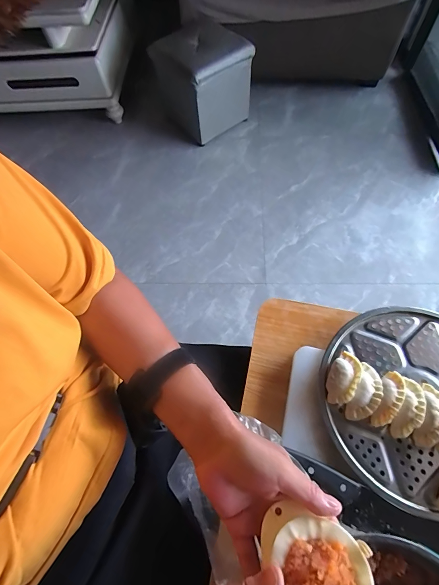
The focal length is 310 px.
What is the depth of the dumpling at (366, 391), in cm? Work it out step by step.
Opposite edges: (372, 368), (353, 421)
Physical size ~ 7.6 cm
Size in the image = sqrt((372 - 353)**2 + (421 - 368)**2) = 56 px
Distance = focal length * physical size / size in the image = 310 * 7.6 / 56 = 42.1 cm
